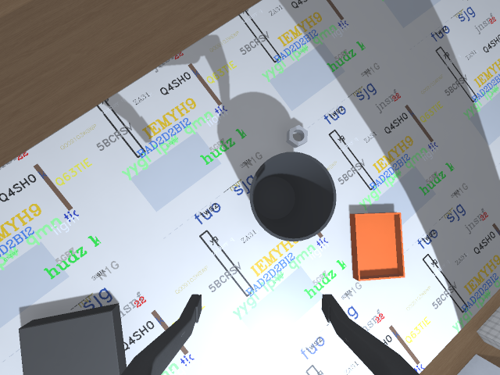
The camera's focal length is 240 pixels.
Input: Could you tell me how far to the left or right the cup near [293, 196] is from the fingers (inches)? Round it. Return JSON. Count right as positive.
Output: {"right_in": 2}
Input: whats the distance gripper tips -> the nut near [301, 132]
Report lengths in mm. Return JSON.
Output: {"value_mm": 237}
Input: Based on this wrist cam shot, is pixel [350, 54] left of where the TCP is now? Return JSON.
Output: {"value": false}
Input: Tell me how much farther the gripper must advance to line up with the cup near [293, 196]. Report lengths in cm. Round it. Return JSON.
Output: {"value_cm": 17}
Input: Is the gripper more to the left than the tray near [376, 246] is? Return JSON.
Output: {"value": true}
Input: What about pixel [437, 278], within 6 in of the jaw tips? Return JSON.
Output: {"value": false}
